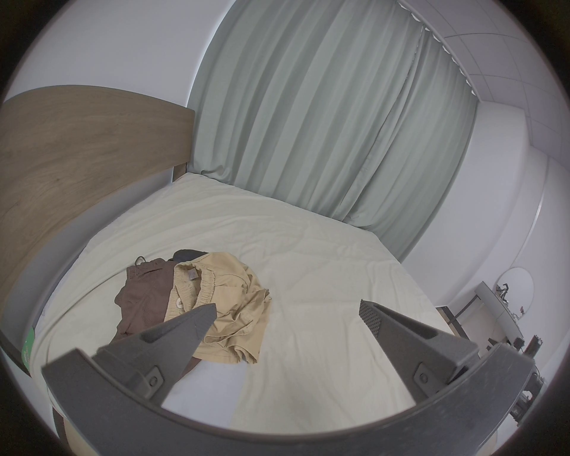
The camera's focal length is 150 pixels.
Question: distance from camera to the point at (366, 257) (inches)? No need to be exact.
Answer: 40 in

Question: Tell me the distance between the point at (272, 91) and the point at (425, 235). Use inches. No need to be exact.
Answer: 92 in

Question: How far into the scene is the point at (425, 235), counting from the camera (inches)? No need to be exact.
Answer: 63 in

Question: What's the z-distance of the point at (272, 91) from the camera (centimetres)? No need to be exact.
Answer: 87 cm

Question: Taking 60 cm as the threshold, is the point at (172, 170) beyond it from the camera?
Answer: yes

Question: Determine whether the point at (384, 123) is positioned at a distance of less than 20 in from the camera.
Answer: no

